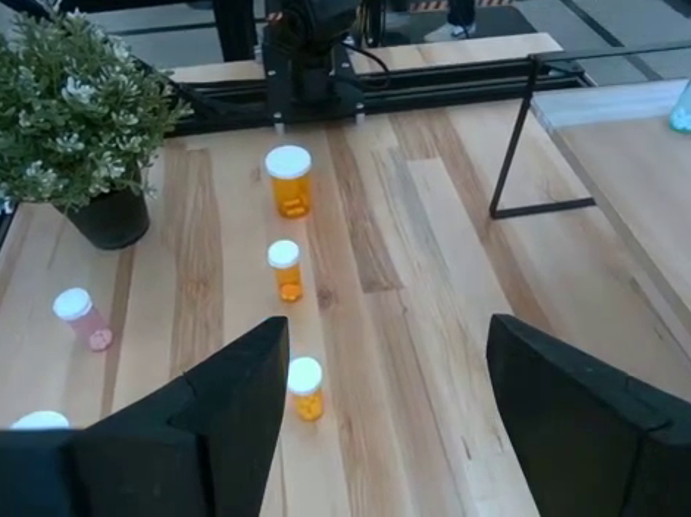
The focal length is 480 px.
Which direction, right or left, gets the pink bottle near column 72, row 306 over to the orange medicine bottle near column 288, row 157?
a. left b. right
b
relative to the pink bottle near column 72, row 306, is the orange medicine bottle near column 288, row 157 down or up in the photo
a. down b. up
b
Can you confirm whether the orange medicine bottle near column 288, row 157 is narrower than 0.092 meters?
a. Yes b. No
a
